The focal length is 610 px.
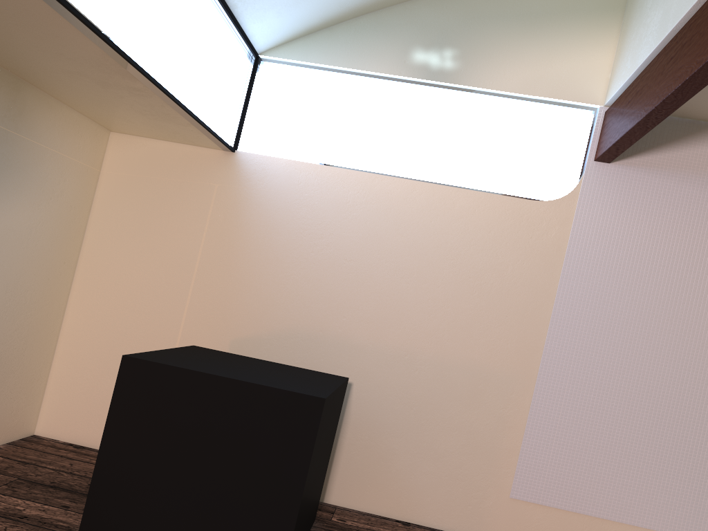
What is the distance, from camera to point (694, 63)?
7.30 ft

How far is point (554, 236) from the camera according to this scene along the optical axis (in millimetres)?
3459

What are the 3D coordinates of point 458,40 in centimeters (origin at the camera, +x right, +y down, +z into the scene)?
(62, -148, 363)

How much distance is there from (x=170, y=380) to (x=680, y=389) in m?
2.68

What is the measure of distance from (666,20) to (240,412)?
2.47 meters

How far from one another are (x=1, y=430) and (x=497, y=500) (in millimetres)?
2810

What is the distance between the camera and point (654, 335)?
3370 mm

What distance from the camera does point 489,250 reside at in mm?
3493

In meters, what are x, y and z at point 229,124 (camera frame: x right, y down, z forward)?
(-0.74, -0.99, 3.66)

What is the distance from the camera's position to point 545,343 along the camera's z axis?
3.43m

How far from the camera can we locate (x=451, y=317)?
138 inches

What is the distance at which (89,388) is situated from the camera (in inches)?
146

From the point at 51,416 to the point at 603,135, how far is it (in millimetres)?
3626

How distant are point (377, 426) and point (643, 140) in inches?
87.2

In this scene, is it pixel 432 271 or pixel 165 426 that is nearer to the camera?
pixel 165 426

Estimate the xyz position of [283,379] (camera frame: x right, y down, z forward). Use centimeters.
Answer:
(-32, 40, 273)

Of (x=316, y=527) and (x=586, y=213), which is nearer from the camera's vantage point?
(x=316, y=527)

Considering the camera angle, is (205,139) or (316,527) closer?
(316,527)

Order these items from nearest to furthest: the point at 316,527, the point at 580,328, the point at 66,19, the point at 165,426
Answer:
the point at 66,19 < the point at 165,426 < the point at 316,527 < the point at 580,328

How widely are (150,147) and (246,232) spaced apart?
2.68 feet

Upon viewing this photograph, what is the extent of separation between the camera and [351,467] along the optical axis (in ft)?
11.6

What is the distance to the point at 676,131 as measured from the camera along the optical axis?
11.3 ft

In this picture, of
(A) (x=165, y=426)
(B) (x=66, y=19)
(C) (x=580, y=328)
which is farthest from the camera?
(C) (x=580, y=328)
